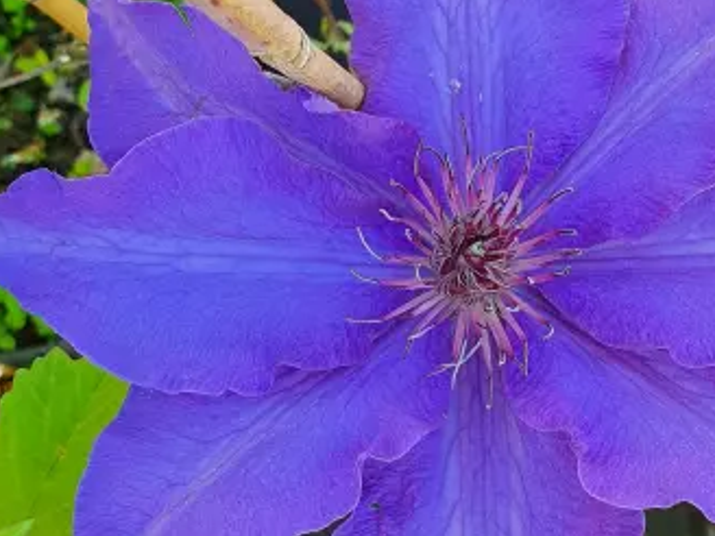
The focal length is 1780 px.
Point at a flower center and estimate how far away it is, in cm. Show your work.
Pixel: (474, 258)
Endpoints: (445, 157), (493, 369)
Size in pixels = √((493 - 445)² + (369 - 157)²) = 217 px
Real size ≈ 3.3 cm
Depth = focal length × real size / size in pixels = 1780 × 3.3 / 217 = 27.1 cm
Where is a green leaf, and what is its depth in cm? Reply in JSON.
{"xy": [49, 465], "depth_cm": 30.0}
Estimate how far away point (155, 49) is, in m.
0.25
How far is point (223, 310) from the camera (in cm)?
25.2
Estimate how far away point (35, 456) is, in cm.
30.0
